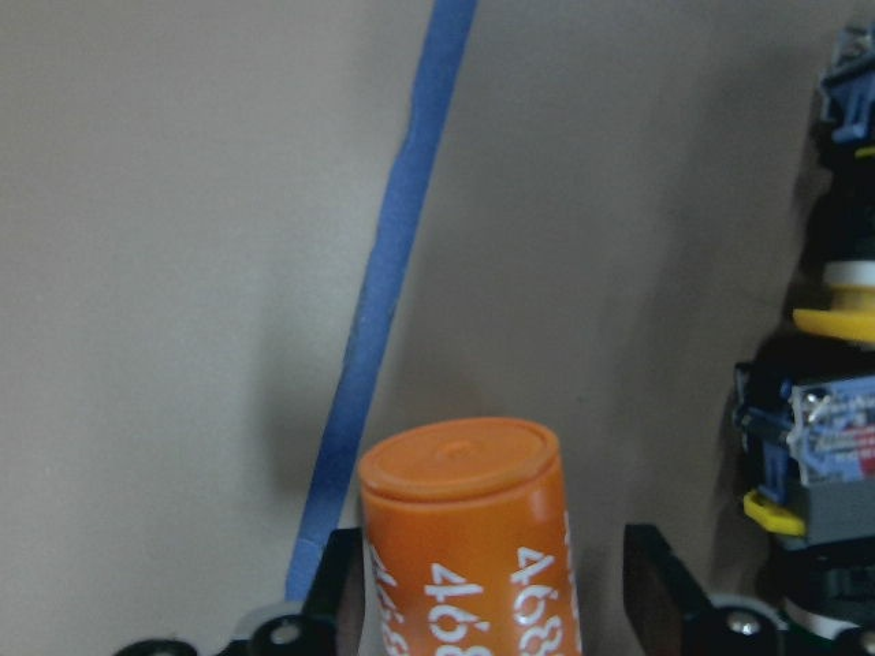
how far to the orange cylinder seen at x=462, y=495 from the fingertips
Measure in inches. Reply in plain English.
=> Distance from the claw tips to the orange cylinder seen at x=462, y=495 is estimated at 1.7 inches.
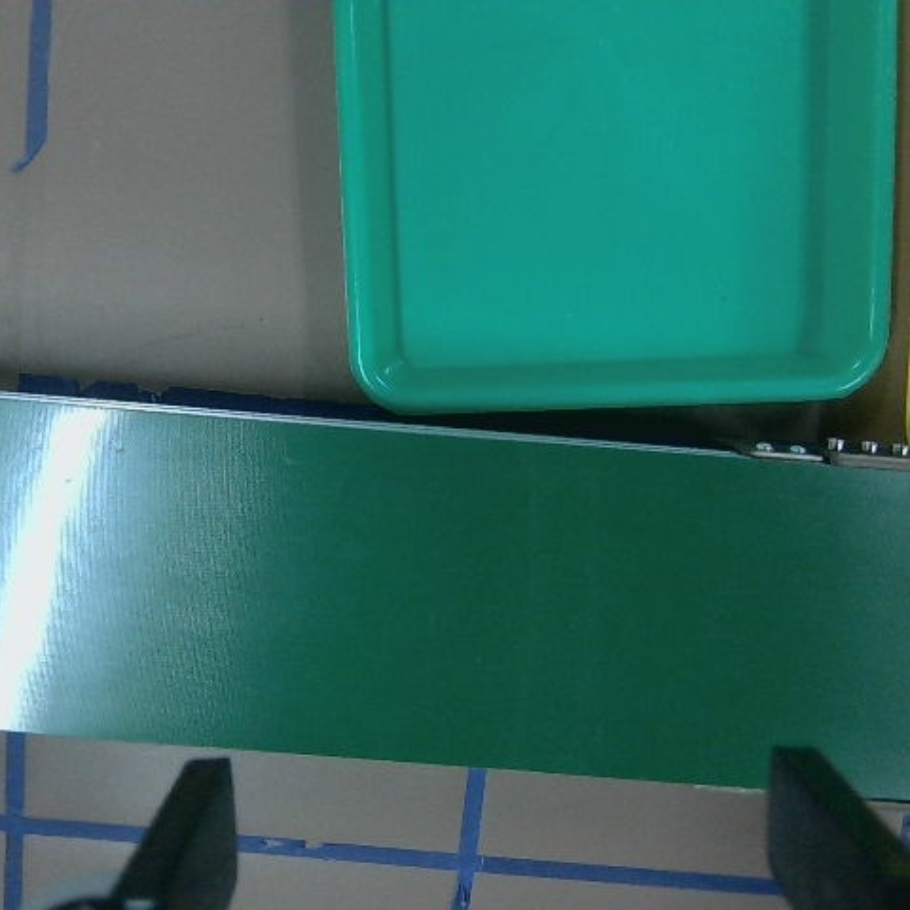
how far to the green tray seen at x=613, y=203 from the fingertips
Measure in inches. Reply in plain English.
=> Distance from the claw tips to the green tray seen at x=613, y=203 is estimated at 12.9 inches.
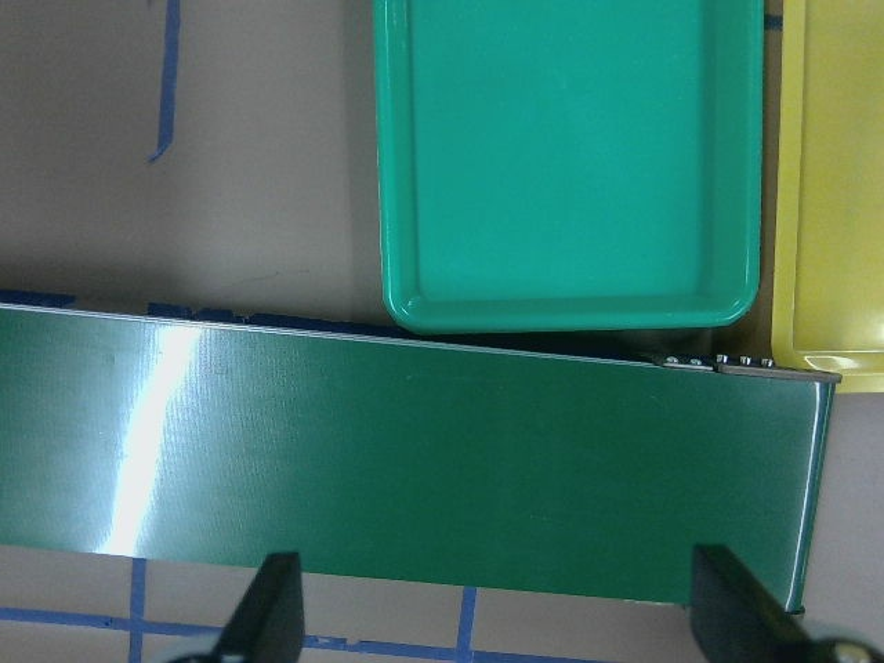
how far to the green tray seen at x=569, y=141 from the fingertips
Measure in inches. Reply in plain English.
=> Distance from the claw tips to the green tray seen at x=569, y=141 is estimated at 13.6 inches.
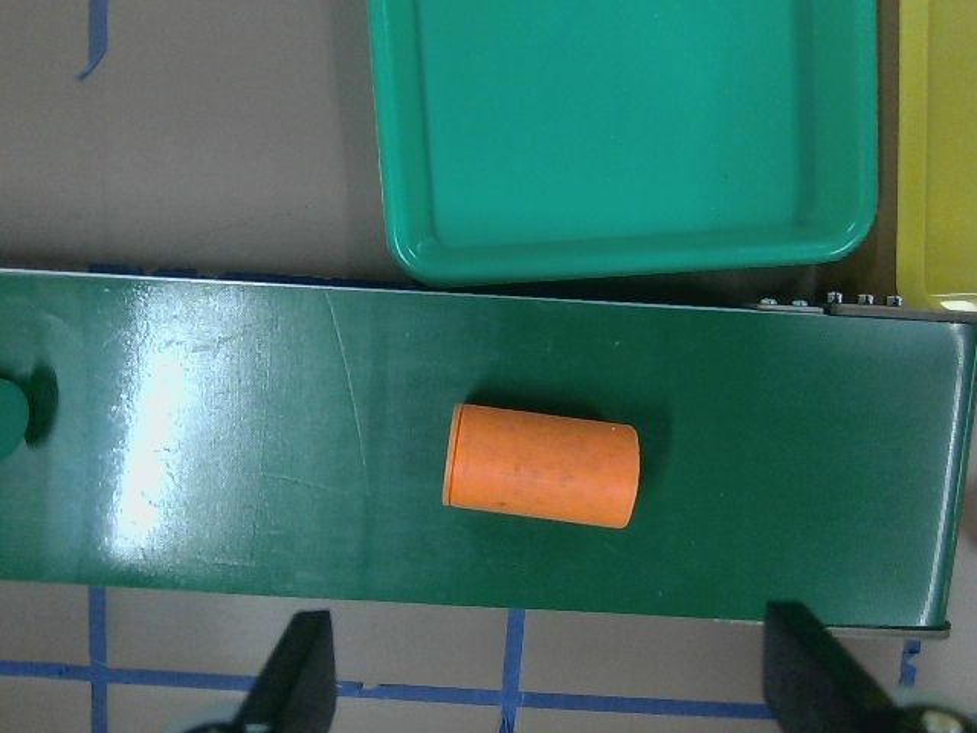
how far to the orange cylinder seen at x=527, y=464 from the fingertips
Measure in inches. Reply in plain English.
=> Distance from the claw tips to the orange cylinder seen at x=527, y=464 is estimated at 5.8 inches.
